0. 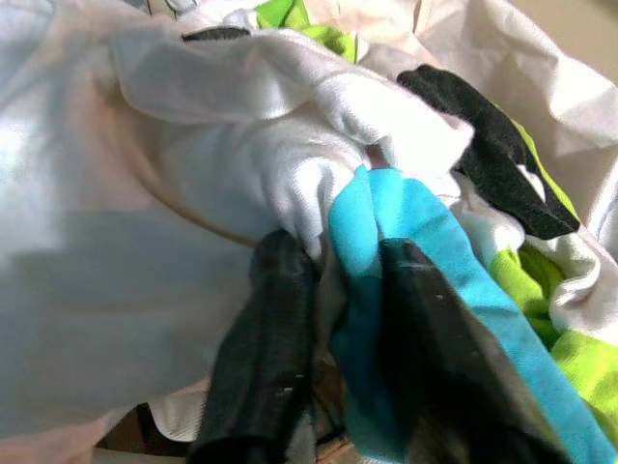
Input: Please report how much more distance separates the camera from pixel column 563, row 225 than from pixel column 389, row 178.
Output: 1.6 inches
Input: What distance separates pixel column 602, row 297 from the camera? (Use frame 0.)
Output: 4.9 inches
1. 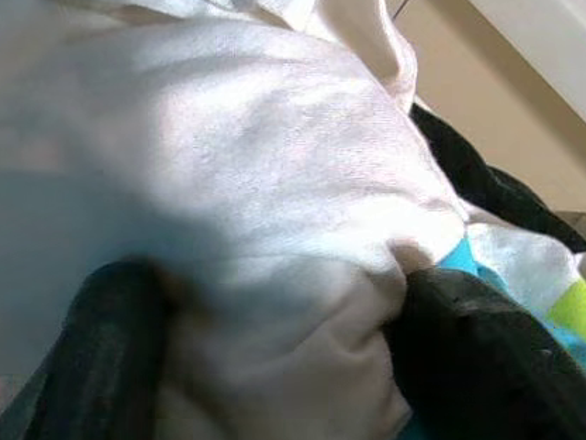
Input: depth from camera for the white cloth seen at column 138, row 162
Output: 3.7 inches
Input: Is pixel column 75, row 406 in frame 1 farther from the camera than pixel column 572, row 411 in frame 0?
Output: nope
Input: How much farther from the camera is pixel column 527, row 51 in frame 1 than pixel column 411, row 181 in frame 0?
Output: 10.0 inches
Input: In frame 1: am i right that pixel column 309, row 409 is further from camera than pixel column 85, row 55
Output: nope
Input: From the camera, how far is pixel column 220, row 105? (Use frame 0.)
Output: 4.1 inches
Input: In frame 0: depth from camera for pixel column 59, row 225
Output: 4.8 inches
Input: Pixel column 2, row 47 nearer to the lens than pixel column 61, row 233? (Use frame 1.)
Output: nope
